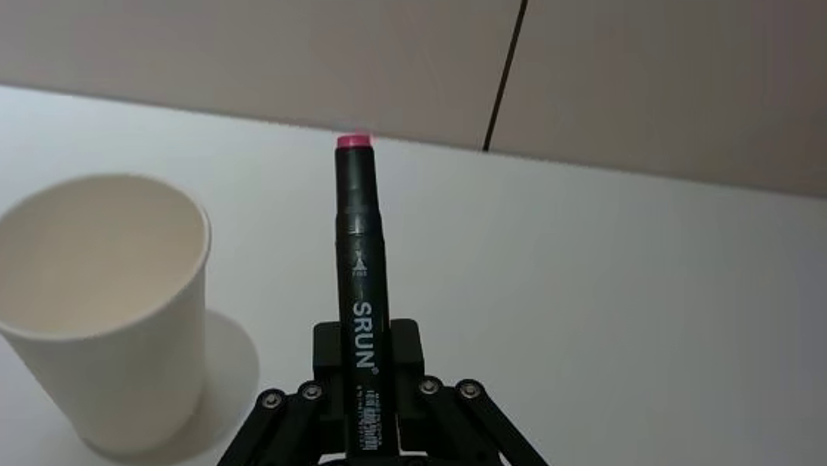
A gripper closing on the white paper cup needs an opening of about 8.8 cm.
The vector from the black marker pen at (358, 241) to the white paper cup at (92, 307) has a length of 17.6 cm.
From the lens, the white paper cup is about 27.7 cm away.
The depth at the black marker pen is 16.4 cm.
